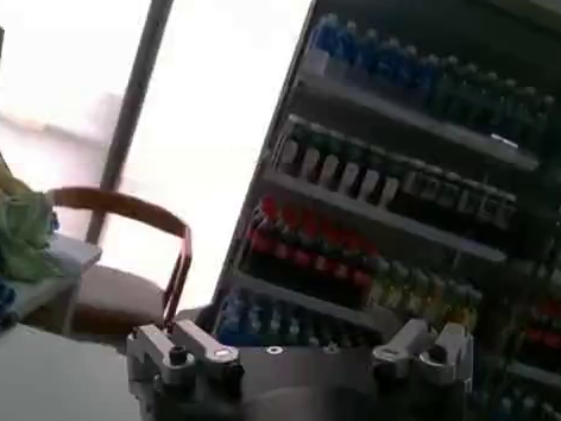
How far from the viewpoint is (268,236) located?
1.312 metres

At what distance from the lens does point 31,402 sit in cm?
42.5

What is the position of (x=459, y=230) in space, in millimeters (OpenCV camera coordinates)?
(630, 69, 1393)

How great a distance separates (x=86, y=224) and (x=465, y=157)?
1.667 metres

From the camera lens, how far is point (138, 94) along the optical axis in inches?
70.10

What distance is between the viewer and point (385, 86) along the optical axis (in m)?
1.339

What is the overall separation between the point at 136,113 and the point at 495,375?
1.771 metres

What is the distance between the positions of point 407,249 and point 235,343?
843mm

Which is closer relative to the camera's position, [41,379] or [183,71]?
[41,379]

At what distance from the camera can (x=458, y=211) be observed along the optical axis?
1374mm

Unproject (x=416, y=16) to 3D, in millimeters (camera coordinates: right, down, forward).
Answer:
(488, -698, 1422)

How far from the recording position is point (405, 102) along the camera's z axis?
1351 millimetres

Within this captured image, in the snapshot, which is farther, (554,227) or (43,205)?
(554,227)

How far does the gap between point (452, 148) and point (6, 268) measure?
55.22 inches

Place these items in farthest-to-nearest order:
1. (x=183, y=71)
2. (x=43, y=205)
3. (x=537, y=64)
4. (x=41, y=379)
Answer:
(x=183, y=71)
(x=537, y=64)
(x=43, y=205)
(x=41, y=379)

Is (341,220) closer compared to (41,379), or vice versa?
(41,379)

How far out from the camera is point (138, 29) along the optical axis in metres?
1.744

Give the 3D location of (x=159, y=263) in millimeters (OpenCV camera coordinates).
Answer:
(-582, 255, 1873)

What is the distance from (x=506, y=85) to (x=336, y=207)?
2.382 feet

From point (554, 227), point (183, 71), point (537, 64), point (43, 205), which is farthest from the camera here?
point (183, 71)

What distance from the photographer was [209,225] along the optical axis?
1.867m

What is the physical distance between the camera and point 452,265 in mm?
1706

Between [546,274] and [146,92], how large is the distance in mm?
1719
